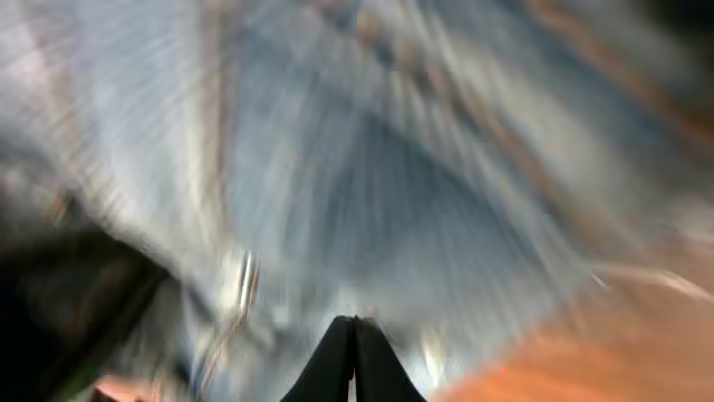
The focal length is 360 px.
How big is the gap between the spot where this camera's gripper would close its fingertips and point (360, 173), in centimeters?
4.6

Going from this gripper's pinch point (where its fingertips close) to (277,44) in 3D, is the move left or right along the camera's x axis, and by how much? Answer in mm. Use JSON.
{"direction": "left", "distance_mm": 21}

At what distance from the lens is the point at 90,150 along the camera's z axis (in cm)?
17.1

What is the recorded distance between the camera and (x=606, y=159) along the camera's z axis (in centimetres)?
8.1

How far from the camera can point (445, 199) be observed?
10.4 centimetres

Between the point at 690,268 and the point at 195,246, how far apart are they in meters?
0.181

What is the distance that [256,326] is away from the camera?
19.0 centimetres

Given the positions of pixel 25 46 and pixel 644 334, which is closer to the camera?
pixel 644 334

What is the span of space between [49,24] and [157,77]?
53mm

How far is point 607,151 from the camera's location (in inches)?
3.15

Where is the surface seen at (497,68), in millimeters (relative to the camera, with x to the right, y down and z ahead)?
(32, -29, 81)

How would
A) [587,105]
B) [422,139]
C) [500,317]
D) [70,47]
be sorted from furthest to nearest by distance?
1. [70,47]
2. [500,317]
3. [422,139]
4. [587,105]

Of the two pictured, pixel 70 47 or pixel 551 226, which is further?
pixel 70 47

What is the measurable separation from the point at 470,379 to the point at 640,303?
0.224ft

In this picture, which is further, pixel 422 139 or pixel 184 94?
pixel 184 94

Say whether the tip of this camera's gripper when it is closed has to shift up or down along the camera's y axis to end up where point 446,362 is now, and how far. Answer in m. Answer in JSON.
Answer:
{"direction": "down", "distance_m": 0.028}

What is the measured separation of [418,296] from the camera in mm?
128

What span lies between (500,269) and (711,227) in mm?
48

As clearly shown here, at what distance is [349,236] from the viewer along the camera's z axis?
128 millimetres

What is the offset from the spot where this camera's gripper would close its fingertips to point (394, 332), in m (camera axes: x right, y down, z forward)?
(0.016, 0.017, 0.048)

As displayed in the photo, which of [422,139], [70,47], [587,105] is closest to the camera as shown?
[587,105]

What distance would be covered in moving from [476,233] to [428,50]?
0.173 ft

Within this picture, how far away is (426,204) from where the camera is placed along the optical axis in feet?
0.353

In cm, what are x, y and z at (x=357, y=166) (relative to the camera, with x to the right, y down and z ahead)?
(0.1, -1.0, 11.1)

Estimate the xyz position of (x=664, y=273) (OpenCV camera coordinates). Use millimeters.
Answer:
(77, 18, 89)

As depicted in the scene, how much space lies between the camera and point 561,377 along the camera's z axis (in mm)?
120
